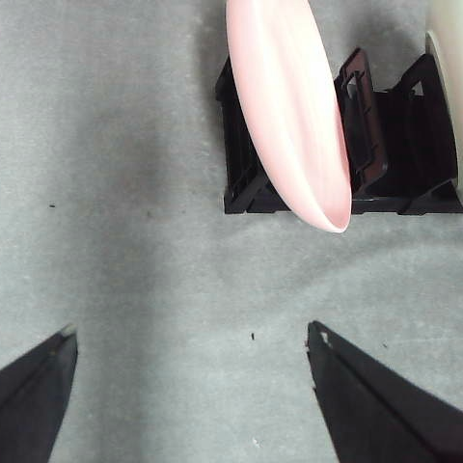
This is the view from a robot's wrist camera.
> Report the distance the pink plate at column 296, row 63 lies ahead of the fingertips along the gripper's heading. In centimeters, please.
21.6 cm
> My camera shows the pink plate; should I move up or down in this frame to point straight at it?
up
> Checking alignment with the pink plate: does the arm go left or right?
right
